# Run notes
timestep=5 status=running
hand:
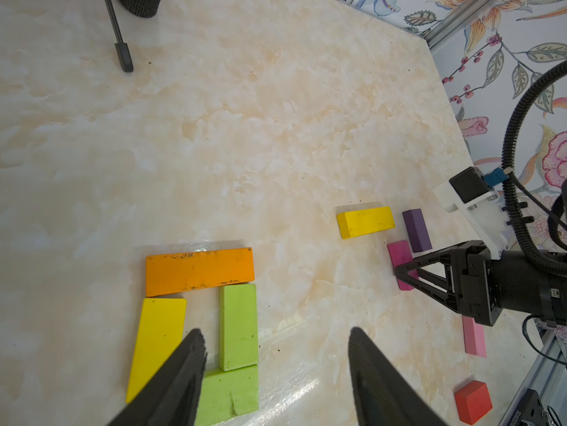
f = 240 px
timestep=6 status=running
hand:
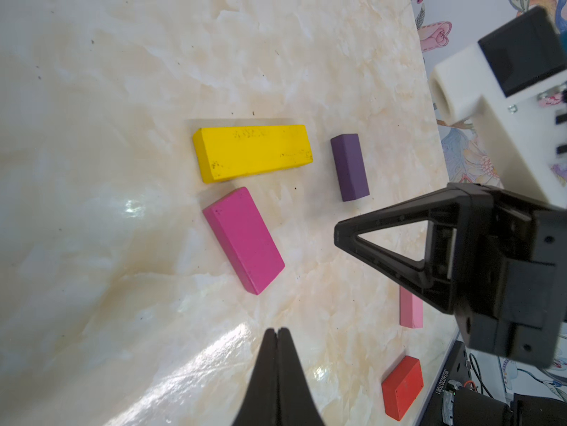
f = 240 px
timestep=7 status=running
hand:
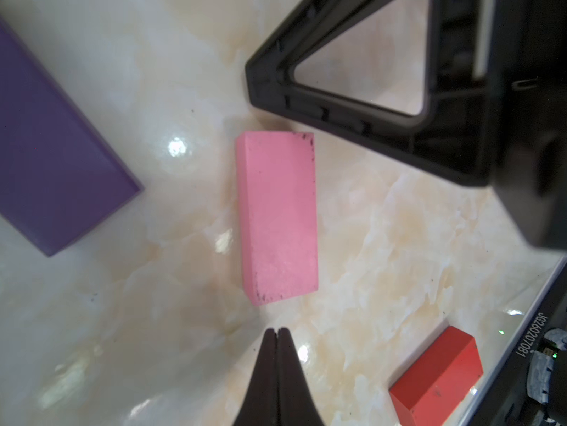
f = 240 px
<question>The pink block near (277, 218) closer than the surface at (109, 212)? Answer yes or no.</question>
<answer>no</answer>
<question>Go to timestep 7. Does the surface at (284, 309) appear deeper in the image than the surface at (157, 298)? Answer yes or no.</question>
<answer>yes</answer>
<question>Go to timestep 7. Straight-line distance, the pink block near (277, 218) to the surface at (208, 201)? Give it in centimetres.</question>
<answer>2.8 cm</answer>
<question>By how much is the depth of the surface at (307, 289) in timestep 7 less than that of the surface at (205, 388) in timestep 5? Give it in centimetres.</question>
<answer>7.9 cm</answer>
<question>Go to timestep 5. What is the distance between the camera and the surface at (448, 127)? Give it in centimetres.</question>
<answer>54.9 cm</answer>
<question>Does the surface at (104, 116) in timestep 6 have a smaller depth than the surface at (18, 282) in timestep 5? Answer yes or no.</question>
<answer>yes</answer>
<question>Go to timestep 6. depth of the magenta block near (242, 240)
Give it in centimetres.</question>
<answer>14.8 cm</answer>
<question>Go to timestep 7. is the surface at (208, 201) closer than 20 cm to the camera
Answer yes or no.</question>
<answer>yes</answer>
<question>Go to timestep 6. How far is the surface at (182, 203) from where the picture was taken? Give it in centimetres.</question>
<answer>14.1 cm</answer>
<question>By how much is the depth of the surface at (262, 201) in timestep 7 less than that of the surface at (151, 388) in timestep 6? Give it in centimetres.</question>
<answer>3.5 cm</answer>
